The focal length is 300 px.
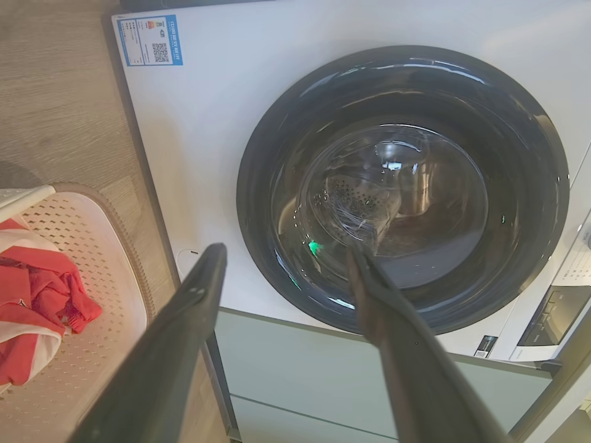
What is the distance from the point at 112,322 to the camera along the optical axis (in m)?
0.448

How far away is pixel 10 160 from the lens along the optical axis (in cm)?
36.7

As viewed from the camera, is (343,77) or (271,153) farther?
(271,153)

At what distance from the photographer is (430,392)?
5.9 centimetres

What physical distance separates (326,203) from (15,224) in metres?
0.427

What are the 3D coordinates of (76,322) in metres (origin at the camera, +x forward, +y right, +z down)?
(0.419, -0.307, 0.143)

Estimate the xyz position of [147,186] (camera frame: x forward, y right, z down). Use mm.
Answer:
(601, -297, -71)

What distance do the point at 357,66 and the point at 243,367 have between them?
816 mm

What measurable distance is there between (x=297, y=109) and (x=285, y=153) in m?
0.069

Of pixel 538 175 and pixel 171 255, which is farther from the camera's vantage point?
pixel 171 255

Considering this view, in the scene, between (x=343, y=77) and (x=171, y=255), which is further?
(x=171, y=255)

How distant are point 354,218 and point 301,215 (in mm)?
92

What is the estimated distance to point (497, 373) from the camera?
0.607 metres

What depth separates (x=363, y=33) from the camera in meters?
0.357

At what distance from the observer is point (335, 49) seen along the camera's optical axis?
37.4cm

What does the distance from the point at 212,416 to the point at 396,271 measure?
0.911m

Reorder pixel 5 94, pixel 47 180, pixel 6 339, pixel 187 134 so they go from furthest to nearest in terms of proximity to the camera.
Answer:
1. pixel 187 134
2. pixel 47 180
3. pixel 5 94
4. pixel 6 339

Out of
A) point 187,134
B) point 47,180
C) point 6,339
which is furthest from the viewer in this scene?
point 187,134

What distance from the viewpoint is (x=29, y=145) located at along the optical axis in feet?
1.267

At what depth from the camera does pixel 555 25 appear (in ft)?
0.989

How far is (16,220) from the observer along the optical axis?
35.5cm

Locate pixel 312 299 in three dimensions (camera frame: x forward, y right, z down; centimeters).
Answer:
(56.3, 3.2, 14.5)

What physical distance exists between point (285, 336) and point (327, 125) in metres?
0.520
